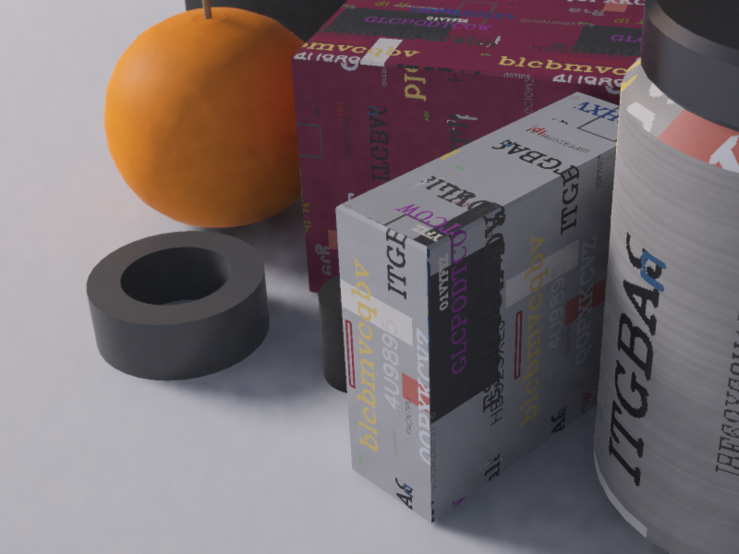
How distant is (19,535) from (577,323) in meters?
0.145

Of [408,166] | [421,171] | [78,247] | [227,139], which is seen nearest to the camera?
[421,171]

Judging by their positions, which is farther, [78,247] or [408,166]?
[78,247]

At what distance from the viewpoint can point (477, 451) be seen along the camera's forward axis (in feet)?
0.944

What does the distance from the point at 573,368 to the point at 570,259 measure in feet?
0.112

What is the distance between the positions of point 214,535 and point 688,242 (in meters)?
0.132

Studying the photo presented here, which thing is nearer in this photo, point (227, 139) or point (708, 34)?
point (708, 34)

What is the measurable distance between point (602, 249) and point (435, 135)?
0.208 ft

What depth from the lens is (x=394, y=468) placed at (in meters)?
0.288

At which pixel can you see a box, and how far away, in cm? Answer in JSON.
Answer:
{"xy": [478, 303], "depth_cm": 26.5}

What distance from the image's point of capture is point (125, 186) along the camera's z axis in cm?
44.1

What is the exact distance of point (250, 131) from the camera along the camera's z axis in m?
0.370

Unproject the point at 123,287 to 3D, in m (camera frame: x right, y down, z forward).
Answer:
(-0.072, 0.003, 0.353)

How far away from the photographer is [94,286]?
0.347m

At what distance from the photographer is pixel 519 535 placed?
0.925 ft

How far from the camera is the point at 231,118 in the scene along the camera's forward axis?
1.205 feet

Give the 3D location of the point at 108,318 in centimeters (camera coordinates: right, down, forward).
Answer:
(-7.2, 1.1, 33.4)

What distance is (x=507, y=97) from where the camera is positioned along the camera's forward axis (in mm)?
319
